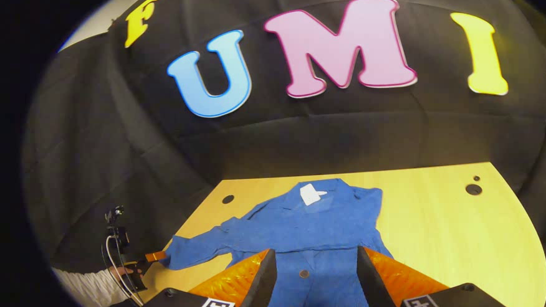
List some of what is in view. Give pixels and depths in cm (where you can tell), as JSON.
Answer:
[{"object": "tabletop", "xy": [474, 188], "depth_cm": 34.2}, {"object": "yellow wooden table", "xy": [459, 236], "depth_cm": 25.5}, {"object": "white sleeve", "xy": [88, 289]}, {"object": "blue button-up jacket", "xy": [315, 236], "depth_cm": 43.4}, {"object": "white tag", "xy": [312, 193], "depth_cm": 61.8}]

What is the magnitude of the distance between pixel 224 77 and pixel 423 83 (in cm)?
57.9

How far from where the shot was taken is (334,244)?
15.35 inches

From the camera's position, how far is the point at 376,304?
6.7 centimetres

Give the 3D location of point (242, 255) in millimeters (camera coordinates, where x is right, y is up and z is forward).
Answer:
(-91, -293, 456)

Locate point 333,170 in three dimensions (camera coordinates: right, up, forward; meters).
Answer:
(0.212, -0.066, 0.681)

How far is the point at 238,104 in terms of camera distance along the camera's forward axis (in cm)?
64.0

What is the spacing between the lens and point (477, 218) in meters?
0.262

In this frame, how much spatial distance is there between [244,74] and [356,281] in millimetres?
664

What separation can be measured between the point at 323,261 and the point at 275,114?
488mm

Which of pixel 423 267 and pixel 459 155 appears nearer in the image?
pixel 423 267

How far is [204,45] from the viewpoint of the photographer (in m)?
0.540

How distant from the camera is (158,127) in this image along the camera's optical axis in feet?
2.699

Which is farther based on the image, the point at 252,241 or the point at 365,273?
the point at 252,241

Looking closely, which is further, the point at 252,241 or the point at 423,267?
the point at 252,241

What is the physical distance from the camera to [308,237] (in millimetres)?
443

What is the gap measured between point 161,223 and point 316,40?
110.2 cm

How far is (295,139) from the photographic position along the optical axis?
0.656m
